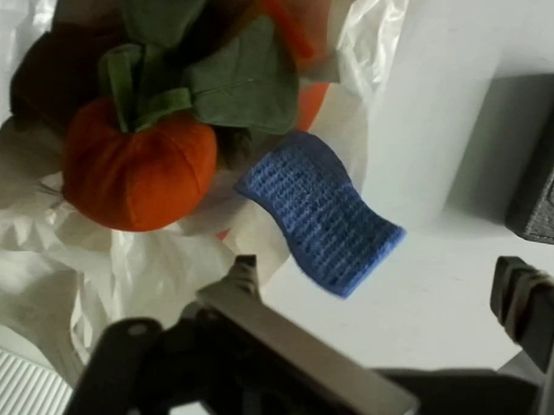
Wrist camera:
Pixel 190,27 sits 9.7 in from the camera.
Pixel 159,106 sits 8.6 in from the camera.
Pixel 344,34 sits 9.9 in from the camera.
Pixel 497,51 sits 12.3 in from the camera.
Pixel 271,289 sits 15.3 in from the camera.
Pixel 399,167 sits 13.7 in from the camera.
